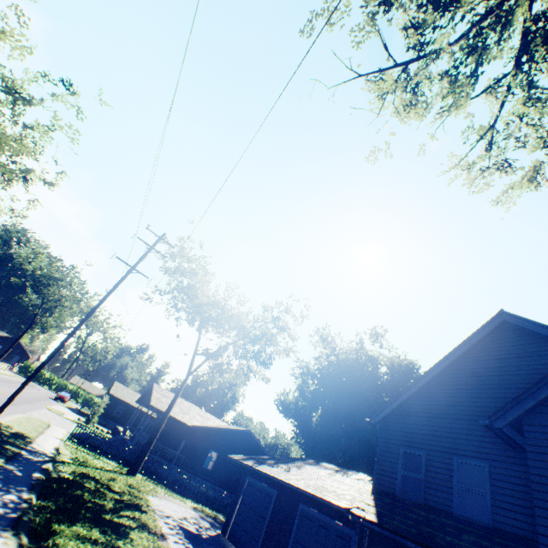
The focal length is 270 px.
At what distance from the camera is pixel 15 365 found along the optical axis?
71.5 metres

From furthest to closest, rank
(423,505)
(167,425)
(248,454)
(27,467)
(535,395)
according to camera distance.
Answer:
(167,425) → (248,454) → (27,467) → (423,505) → (535,395)

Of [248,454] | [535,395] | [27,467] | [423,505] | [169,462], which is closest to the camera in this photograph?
[535,395]

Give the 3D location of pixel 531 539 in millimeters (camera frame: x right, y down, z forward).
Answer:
(6471, 6686, 6891)

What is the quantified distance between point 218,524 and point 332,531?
418 inches

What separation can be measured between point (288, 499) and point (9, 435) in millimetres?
13935

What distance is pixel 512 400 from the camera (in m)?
7.46

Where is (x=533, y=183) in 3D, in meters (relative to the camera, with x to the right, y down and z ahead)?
(10.44, -3.64, 11.04)

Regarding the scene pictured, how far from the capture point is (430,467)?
31.6ft

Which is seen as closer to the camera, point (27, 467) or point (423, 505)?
point (423, 505)

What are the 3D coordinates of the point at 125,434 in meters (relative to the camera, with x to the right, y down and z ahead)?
(-16.53, 17.86, 30.48)

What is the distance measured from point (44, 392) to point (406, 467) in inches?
2484

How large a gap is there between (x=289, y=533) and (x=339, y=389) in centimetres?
2860

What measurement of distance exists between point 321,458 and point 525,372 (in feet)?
122

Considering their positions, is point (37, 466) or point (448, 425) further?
point (37, 466)

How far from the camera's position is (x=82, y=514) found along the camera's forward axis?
887 cm

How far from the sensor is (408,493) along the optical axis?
1134 centimetres

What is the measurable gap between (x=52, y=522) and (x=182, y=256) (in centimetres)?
1817

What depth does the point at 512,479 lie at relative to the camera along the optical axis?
7.82 metres

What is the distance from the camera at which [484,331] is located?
10609 mm

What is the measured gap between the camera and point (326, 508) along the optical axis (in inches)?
461

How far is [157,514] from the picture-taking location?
13.3 meters
